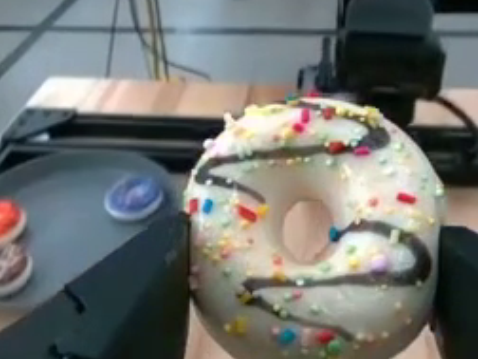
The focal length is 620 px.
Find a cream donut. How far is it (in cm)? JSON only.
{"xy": [315, 320], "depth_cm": 9.2}
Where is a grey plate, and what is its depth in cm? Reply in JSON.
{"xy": [61, 181], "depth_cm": 58.2}
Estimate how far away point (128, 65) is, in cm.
271.4
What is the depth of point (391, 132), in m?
0.109
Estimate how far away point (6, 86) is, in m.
2.612
